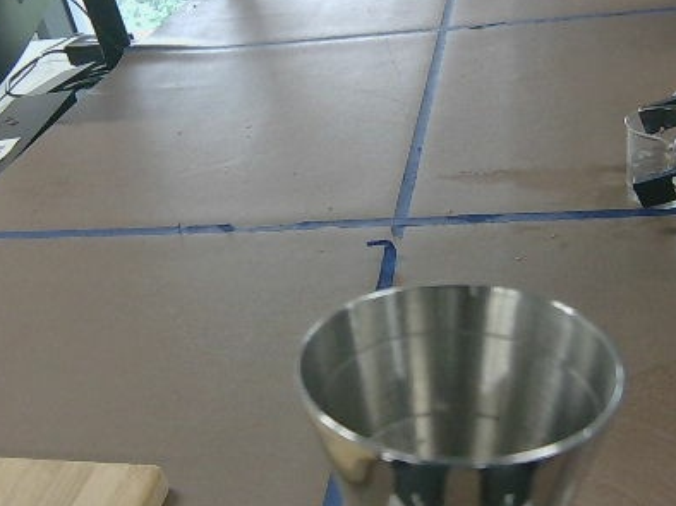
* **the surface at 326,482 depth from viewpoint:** 0.407 m
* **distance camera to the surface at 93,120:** 0.845 m
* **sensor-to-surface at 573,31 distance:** 0.827 m
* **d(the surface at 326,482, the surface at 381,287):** 0.155 m
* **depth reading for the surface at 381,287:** 0.527 m
